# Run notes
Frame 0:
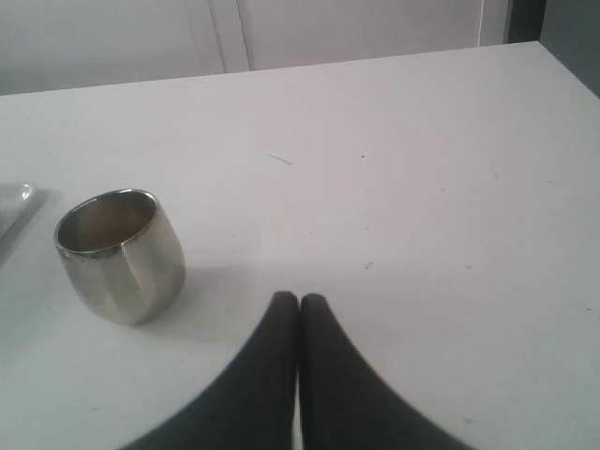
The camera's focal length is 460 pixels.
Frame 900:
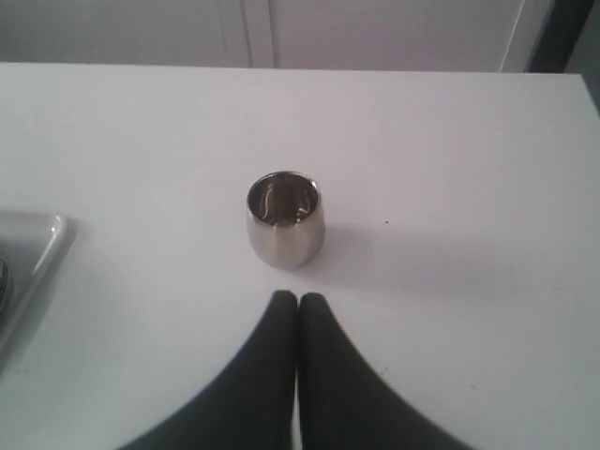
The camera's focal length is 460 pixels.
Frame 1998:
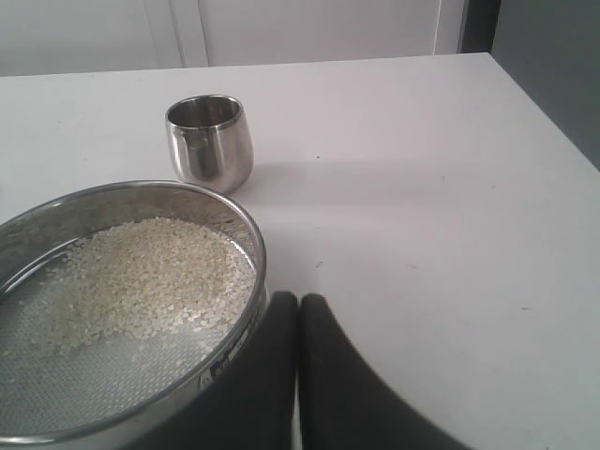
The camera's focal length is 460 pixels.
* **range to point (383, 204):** 413 mm
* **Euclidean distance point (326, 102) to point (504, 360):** 392 mm
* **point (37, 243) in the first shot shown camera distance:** 437 mm
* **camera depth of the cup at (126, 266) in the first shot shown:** 295 mm
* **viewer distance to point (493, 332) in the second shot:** 404 mm
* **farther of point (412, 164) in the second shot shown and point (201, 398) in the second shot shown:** point (412, 164) in the second shot shown
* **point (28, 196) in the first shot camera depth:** 497 mm
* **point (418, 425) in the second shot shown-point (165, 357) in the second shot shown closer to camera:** point (418, 425) in the second shot shown
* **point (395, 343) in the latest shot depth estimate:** 297 mm
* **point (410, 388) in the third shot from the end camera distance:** 270 mm
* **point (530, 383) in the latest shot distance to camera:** 270 mm
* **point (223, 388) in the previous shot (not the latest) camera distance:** 74 mm
